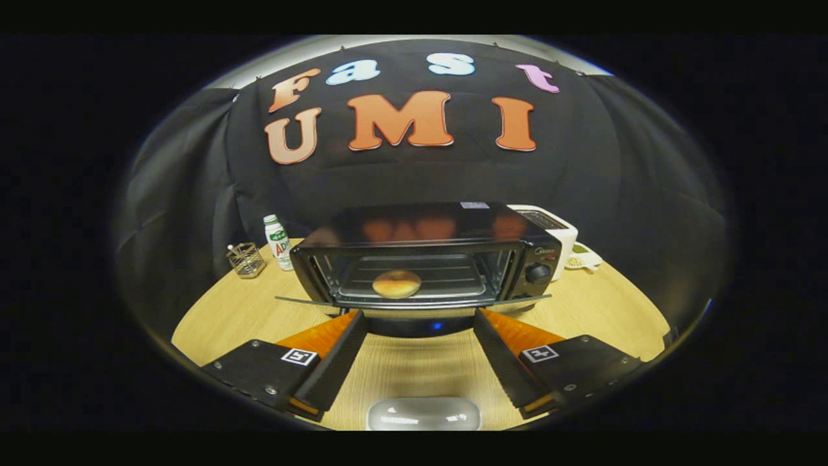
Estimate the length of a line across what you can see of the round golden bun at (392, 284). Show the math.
True span: about 7.4 cm
Edge pixels: (372, 284), (420, 284)
Apparent span = 420 - 372 = 48 px
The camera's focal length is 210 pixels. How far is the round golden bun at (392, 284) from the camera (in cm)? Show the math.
Depth = focal length * true span / apparent span = 210 * 7.4 / 48 = 32.4 cm
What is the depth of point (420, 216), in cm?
36.7
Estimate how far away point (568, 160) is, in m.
0.680
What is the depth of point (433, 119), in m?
0.679
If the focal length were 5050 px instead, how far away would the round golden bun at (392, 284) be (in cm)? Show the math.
Depth = focal length * true span / apparent span = 5050 * 7.4 / 48 = 778.5 cm
